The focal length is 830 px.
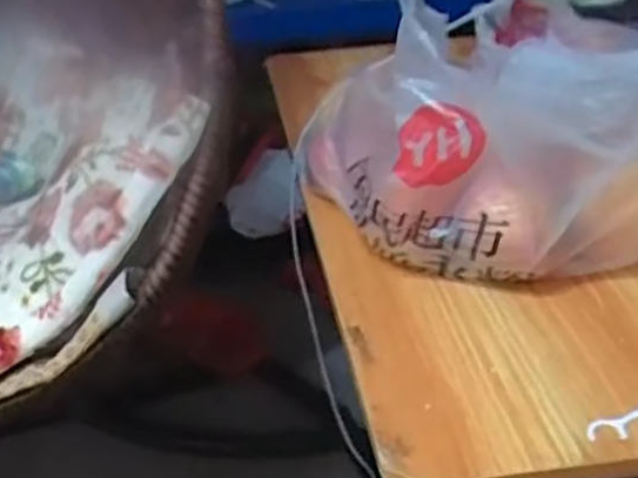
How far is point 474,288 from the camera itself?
2.028 ft

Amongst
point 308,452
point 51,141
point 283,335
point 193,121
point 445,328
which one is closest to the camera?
point 445,328

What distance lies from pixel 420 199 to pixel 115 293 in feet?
0.894

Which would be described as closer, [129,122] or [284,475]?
[129,122]

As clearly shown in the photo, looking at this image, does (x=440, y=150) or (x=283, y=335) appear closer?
(x=440, y=150)

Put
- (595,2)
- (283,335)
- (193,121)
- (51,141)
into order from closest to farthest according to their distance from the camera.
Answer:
(193,121) → (595,2) → (51,141) → (283,335)

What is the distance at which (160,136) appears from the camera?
0.727 m

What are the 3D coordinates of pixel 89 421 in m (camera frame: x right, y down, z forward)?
(-0.395, 0.314, 1.420)

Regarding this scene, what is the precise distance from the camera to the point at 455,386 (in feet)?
1.710

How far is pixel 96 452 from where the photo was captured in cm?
143.4

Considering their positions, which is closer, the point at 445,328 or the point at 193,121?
the point at 445,328

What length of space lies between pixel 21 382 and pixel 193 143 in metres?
0.249

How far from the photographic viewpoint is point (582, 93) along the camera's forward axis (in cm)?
60.5

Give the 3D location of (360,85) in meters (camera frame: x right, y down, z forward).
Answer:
(0.037, -0.138, 0.749)

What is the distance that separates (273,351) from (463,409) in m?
1.190

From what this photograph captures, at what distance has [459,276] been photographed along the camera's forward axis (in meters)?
0.620

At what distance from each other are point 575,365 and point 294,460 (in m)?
0.977

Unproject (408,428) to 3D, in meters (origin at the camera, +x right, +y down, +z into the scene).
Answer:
(0.052, 0.111, 0.488)

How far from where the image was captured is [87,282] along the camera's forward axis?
2.291ft

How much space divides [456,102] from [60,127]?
694 mm

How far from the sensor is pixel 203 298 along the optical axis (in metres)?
1.650

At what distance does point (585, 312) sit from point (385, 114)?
0.766ft

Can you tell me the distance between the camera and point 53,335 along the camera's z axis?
0.703m
